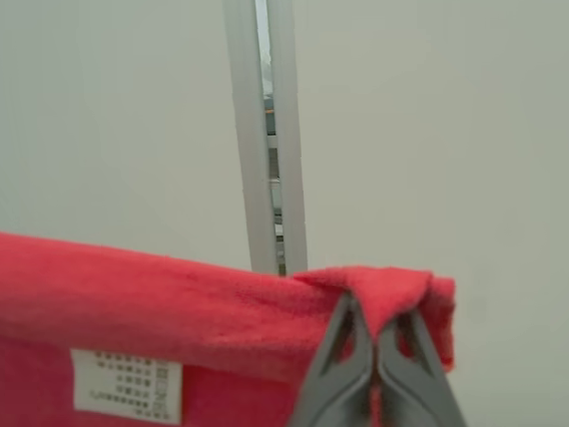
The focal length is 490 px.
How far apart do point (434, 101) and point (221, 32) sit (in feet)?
0.914

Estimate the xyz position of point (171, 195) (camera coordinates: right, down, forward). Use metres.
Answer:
(-0.149, -0.022, 0.702)

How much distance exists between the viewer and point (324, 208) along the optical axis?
67.2 cm

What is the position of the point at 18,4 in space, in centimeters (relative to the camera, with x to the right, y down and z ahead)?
(-32.8, -25.9, 68.4)

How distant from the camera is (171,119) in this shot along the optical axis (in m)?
0.682

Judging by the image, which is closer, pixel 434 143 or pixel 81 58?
pixel 434 143

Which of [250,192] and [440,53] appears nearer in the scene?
[440,53]

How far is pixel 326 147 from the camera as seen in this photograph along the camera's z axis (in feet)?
2.153

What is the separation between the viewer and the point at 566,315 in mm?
637

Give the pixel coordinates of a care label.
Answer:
(127, 387)

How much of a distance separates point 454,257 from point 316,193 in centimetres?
20.8

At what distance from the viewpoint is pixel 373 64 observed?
0.627 meters

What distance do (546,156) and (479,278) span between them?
183 millimetres

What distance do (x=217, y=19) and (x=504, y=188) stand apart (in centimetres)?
42.2

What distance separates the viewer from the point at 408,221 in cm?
65.4

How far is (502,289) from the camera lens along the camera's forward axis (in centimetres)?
64.7

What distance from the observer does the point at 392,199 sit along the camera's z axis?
65.3cm
